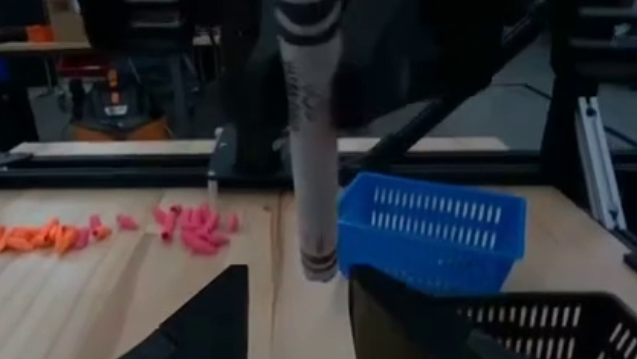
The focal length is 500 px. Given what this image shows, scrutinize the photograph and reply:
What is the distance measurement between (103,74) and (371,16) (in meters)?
2.76

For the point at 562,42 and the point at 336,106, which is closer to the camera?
the point at 336,106

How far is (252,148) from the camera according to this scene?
0.61 m

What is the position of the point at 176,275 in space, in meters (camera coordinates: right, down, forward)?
(-0.128, 0.087, 0.432)

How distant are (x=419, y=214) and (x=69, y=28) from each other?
245.3cm

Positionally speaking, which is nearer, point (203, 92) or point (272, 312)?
point (272, 312)

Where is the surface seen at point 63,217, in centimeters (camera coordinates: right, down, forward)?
(-28.7, 4.2, 52.6)

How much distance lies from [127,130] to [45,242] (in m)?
1.90

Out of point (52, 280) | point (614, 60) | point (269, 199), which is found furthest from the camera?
point (269, 199)

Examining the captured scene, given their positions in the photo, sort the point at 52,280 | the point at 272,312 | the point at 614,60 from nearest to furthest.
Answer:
the point at 614,60
the point at 272,312
the point at 52,280

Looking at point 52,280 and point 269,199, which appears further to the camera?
point 269,199

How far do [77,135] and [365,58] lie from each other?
2479mm

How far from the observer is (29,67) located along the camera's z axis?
3.30 metres

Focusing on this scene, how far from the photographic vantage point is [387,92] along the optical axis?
0.297 ft

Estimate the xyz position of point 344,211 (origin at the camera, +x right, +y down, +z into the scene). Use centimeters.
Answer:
(2.3, 3.0, 46.5)

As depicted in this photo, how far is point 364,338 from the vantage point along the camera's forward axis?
95 mm

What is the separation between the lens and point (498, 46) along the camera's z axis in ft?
0.45

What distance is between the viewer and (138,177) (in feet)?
1.99

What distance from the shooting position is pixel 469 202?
1.571 ft

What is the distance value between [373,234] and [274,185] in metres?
0.23

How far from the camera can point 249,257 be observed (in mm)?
463

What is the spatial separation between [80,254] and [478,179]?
1.535 feet

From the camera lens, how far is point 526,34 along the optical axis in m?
0.56
